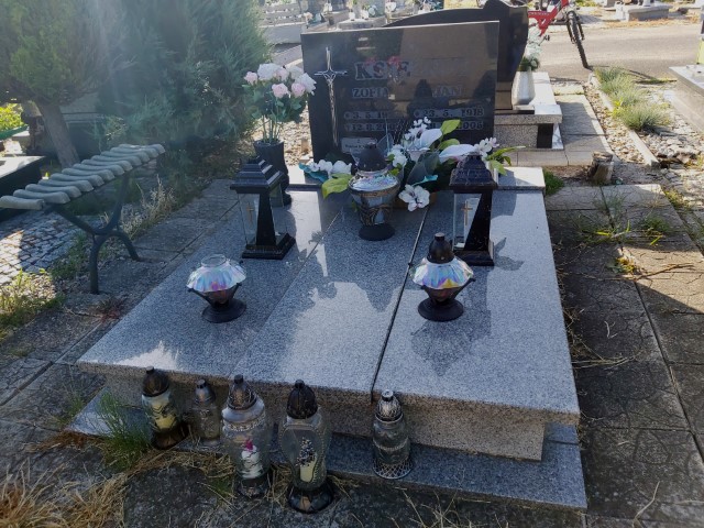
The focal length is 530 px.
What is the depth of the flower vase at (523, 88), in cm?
384.8
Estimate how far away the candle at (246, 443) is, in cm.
135.0
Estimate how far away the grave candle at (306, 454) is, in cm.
130.8
